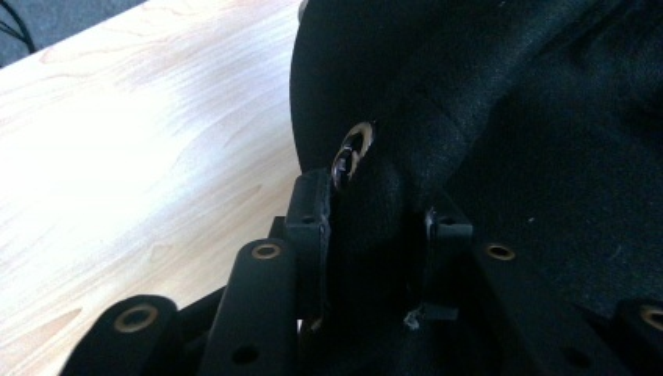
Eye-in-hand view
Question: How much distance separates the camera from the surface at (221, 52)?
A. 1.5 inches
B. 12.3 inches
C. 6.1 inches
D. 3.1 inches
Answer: B.

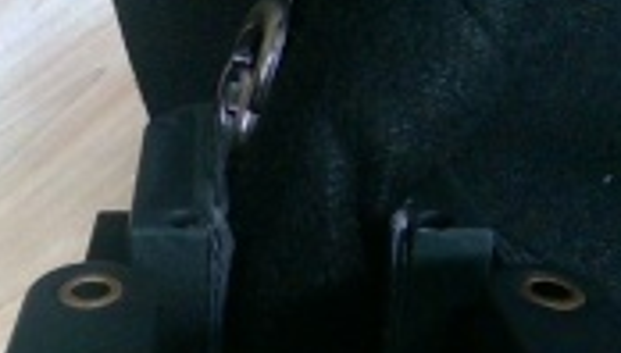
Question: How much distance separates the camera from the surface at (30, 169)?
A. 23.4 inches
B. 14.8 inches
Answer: B.

